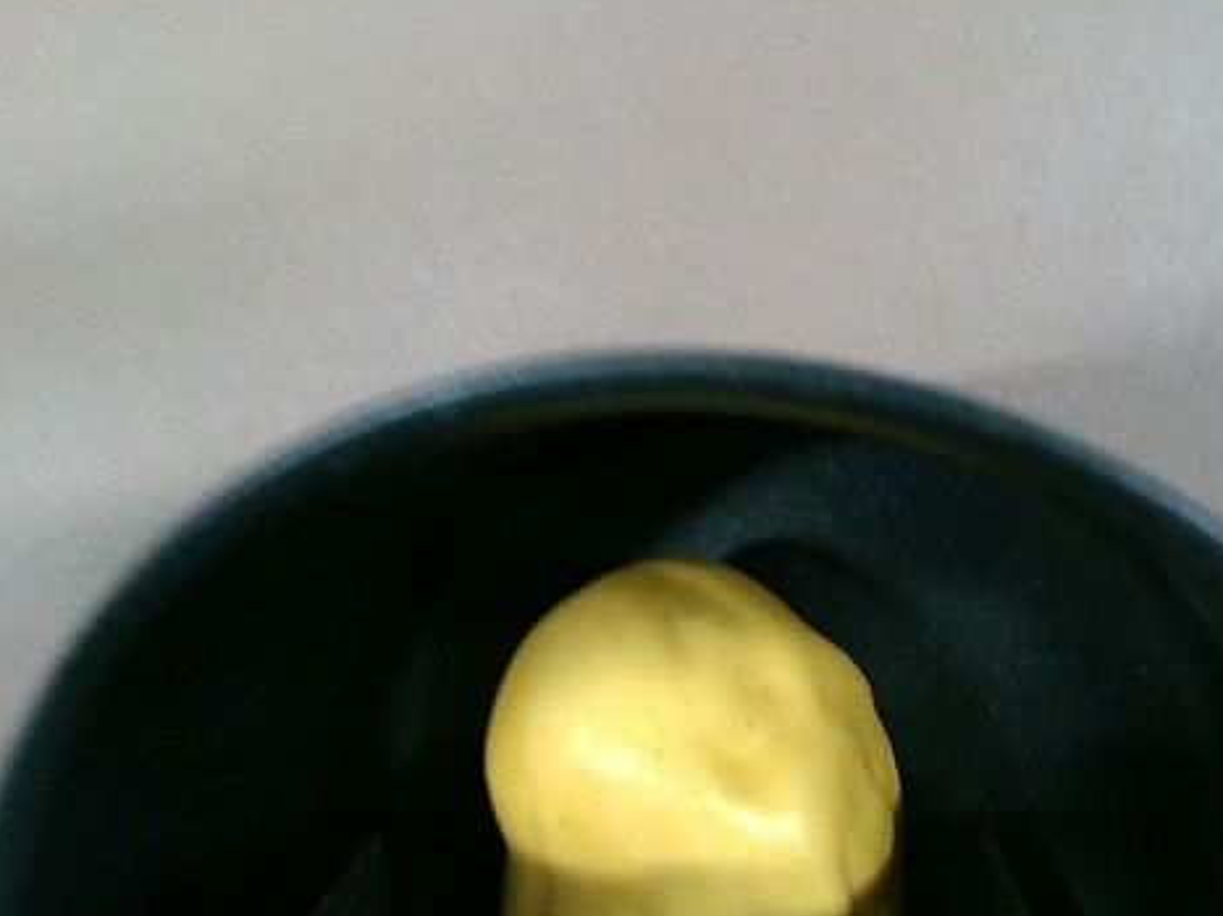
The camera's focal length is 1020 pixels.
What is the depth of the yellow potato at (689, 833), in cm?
13.8
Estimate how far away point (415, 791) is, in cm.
17.7
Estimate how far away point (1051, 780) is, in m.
0.166
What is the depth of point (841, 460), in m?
0.163
